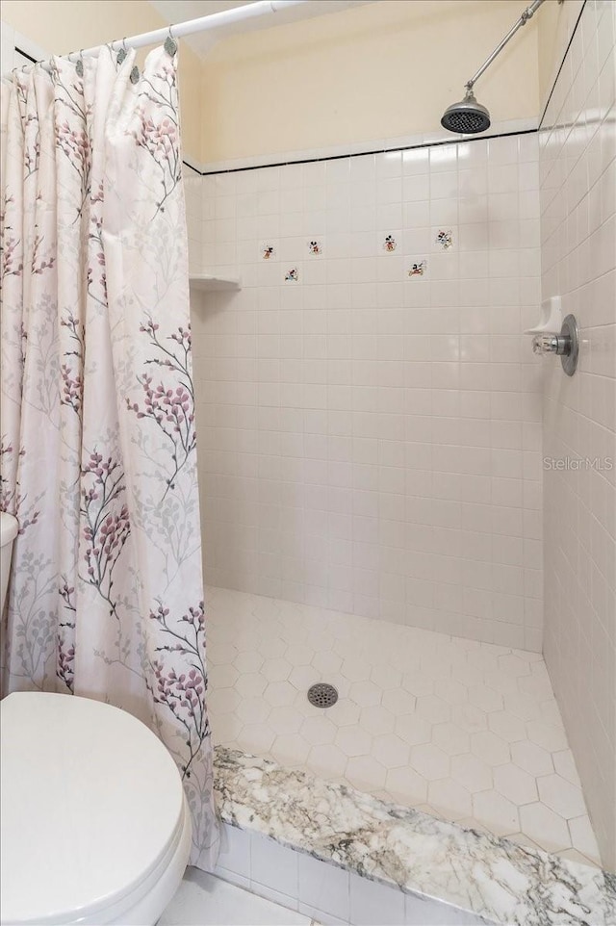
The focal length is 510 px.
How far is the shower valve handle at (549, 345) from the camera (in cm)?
128.9
